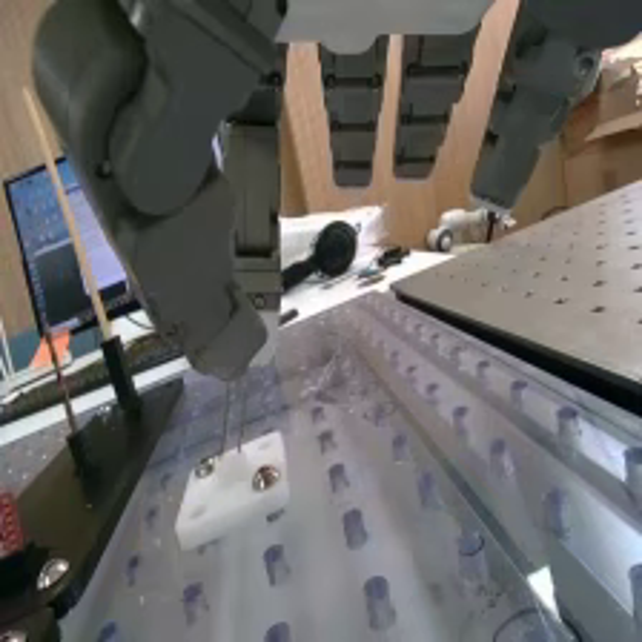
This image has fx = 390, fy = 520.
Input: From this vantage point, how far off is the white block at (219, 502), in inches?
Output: 5.4
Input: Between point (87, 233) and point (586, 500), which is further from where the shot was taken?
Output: point (87, 233)
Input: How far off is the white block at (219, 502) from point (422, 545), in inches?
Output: 2.8
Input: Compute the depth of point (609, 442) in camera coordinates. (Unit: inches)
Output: 4.4
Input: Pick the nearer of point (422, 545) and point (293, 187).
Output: point (422, 545)
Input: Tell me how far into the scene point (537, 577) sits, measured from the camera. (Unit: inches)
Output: 3.4
